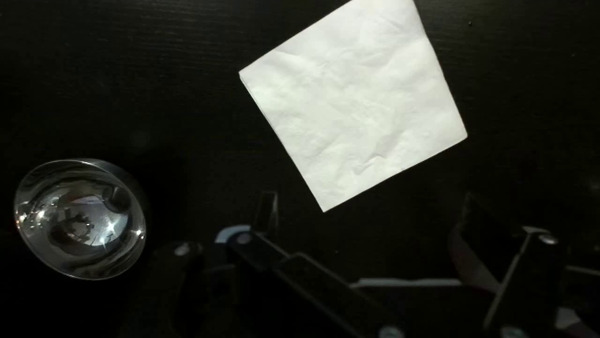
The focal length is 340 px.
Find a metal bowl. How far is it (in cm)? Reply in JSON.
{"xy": [80, 218], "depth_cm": 35.5}
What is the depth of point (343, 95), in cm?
33.2
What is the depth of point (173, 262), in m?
0.10
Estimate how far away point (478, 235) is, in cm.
14.4
